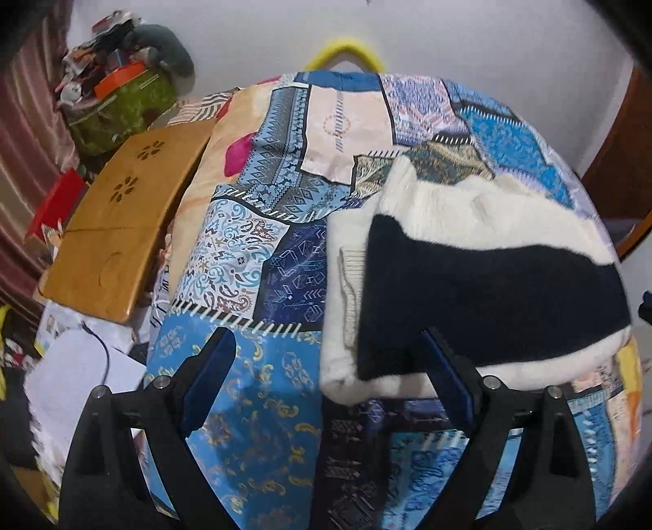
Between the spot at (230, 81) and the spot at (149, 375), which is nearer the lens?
Of the spot at (149, 375) and the spot at (230, 81), nearest the camera position is the spot at (149, 375).
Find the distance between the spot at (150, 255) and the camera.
In this image, the depth of the spot at (150, 255) is roughly 32.4 centimetres.
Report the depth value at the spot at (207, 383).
Looking through the camera, the spot at (207, 383) is about 7.7 centimetres away.
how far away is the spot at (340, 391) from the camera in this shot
The spot at (340, 391) is at a depth of 13.6 centimetres.
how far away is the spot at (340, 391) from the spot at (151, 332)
From the spot at (151, 332) to the spot at (340, 391) it is 28.4 centimetres.
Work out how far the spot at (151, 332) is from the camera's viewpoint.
The scene depth at the spot at (151, 332) is 27.2 centimetres.
